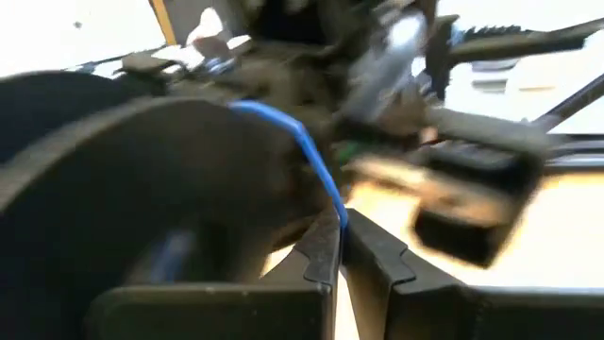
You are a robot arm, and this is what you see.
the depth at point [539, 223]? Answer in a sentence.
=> It's about 0.431 meters away.
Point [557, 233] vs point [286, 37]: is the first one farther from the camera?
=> yes
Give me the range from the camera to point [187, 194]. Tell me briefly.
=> 0.082 meters or so.
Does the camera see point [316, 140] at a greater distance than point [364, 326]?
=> yes
